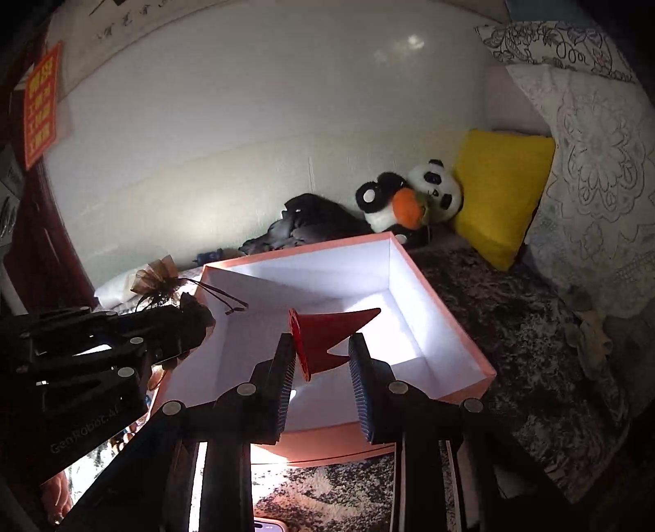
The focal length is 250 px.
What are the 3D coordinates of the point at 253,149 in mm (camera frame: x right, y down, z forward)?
(-186, -354, 615)

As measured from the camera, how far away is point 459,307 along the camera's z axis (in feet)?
1.34

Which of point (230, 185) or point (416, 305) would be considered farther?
point (230, 185)

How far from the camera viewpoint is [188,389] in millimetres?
260

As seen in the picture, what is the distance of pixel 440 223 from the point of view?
1.981 ft

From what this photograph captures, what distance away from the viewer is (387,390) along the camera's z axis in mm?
78

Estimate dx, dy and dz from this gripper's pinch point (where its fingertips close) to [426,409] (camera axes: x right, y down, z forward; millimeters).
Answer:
(32, 5, -64)

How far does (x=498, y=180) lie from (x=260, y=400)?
0.66 m

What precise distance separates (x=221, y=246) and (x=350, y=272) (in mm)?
492

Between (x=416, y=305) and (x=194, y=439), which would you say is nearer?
(x=194, y=439)

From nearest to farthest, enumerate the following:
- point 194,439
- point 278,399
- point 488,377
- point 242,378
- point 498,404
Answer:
point 194,439 < point 278,399 < point 488,377 < point 498,404 < point 242,378

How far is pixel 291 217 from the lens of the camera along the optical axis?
0.69 meters

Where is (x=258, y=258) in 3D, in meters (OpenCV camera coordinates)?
(-0.105, -0.032, 0.416)

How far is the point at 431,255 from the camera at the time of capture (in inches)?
21.91

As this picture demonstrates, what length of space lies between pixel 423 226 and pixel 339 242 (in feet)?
0.82

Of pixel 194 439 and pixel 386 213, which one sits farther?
pixel 386 213

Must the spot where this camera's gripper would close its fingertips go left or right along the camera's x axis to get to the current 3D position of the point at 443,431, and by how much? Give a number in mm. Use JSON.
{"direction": "right", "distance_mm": 37}

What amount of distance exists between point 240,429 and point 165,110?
2.642ft

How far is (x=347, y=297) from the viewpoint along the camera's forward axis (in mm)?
472

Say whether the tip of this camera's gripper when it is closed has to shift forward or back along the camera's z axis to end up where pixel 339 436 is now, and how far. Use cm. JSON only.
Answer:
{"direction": "forward", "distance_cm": 5.0}

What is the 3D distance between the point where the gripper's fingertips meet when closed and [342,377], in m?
0.23

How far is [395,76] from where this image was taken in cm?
51.7

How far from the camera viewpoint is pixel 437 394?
27.9cm

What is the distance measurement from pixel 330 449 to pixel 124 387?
0.19 metres

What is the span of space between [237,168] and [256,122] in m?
0.14

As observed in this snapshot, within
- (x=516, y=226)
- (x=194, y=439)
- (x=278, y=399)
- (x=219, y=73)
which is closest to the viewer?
(x=194, y=439)

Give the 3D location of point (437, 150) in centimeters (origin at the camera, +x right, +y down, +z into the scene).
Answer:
(36.5, -39.6, 65.1)
